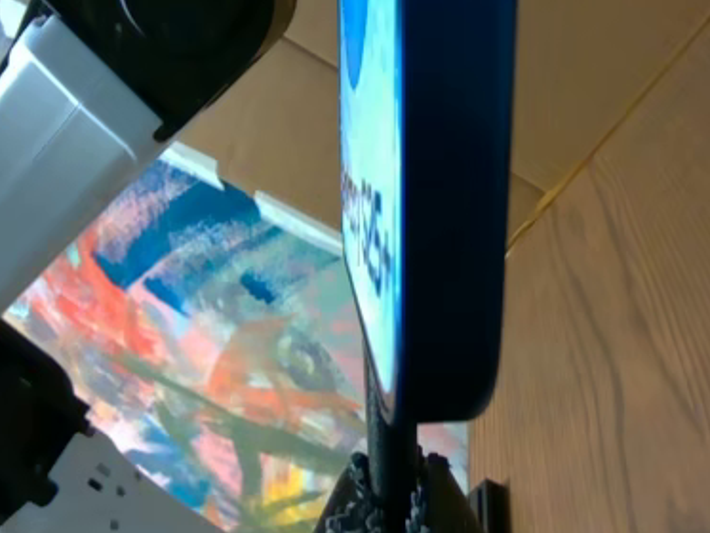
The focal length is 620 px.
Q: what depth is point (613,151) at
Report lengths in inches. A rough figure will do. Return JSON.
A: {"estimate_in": 28}
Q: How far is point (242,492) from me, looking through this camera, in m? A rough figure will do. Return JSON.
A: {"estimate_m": 1.27}
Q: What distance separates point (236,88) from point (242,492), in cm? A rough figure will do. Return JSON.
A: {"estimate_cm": 85}
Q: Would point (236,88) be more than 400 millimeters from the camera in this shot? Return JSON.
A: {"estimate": true}
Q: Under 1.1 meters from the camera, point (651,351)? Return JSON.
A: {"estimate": true}
